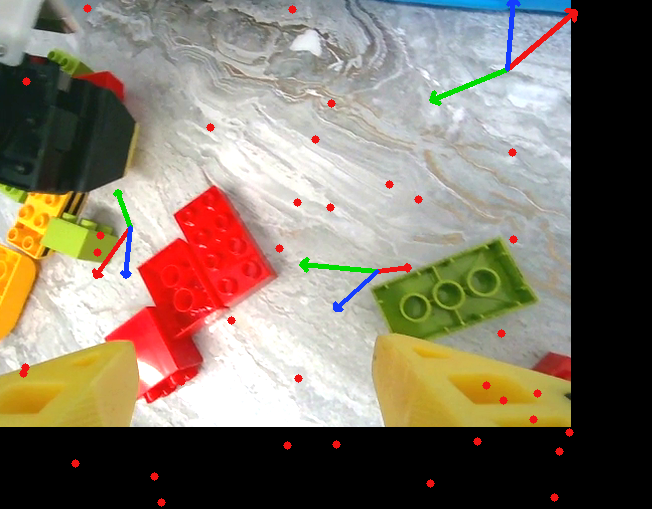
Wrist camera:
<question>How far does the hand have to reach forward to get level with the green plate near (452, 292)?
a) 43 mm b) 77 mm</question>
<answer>b</answer>
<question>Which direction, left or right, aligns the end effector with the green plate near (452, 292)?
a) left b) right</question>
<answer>b</answer>
